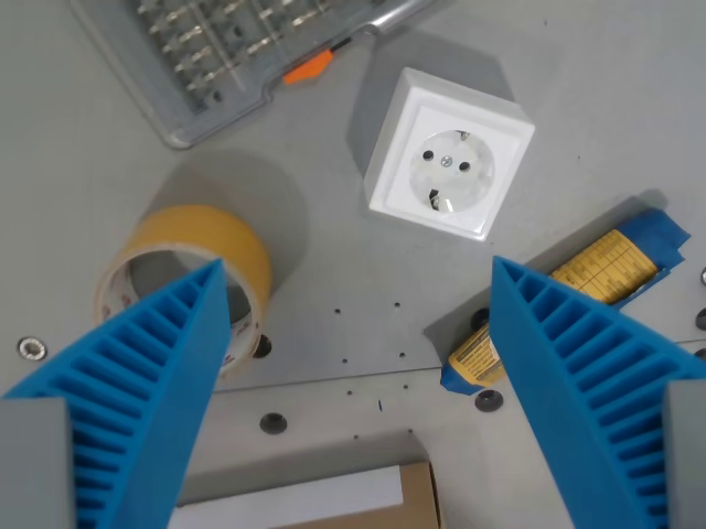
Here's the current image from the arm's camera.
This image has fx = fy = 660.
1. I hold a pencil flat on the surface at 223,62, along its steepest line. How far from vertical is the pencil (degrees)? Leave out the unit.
87
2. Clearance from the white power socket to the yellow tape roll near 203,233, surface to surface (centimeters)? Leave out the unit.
6.9
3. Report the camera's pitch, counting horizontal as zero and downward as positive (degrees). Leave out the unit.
64
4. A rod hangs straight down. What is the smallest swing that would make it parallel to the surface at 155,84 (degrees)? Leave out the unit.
71
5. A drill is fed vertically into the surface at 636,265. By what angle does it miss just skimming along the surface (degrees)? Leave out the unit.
60
